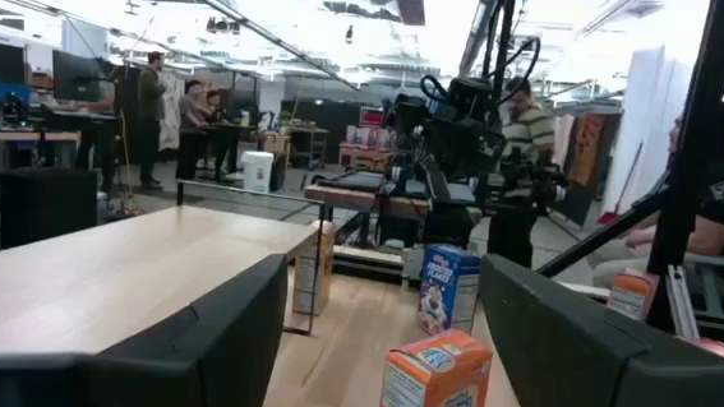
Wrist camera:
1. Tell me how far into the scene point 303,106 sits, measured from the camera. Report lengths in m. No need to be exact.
Roughly 4.82 m.
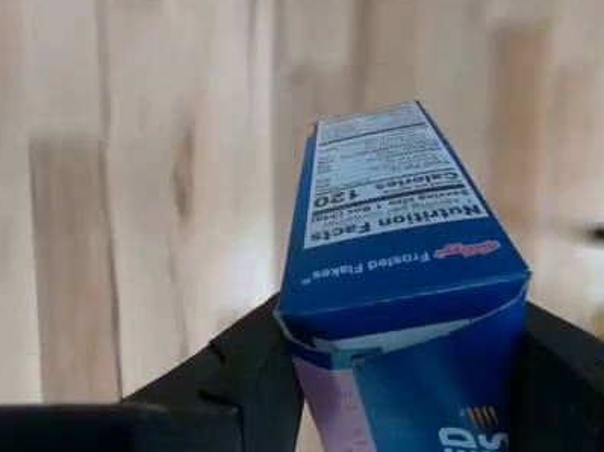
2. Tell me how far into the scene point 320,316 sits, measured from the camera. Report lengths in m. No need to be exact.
Roughly 0.07 m.
